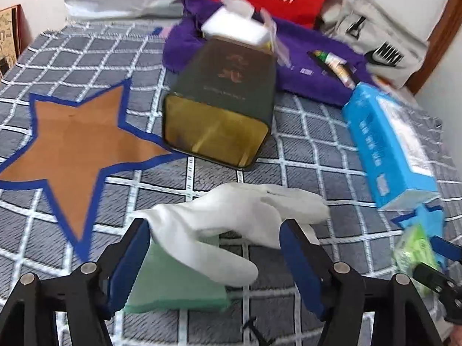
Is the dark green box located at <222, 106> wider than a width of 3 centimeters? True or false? True
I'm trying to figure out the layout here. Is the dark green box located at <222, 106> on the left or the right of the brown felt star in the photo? Right
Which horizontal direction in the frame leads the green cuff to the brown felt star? Left
